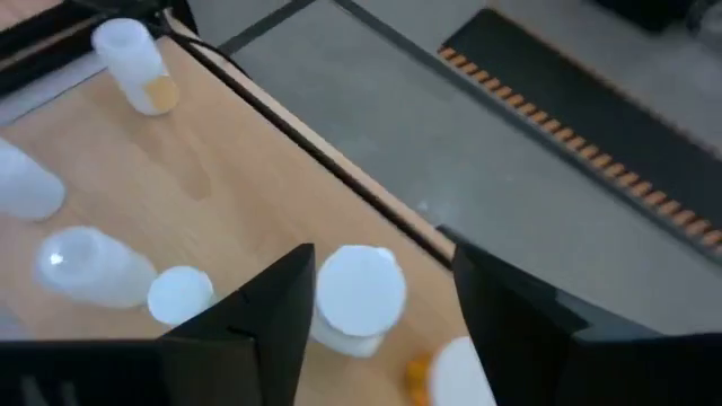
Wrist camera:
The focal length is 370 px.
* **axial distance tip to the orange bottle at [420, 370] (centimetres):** 7
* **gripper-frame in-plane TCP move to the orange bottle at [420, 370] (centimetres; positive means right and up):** +2, -11
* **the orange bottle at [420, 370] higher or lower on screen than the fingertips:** lower
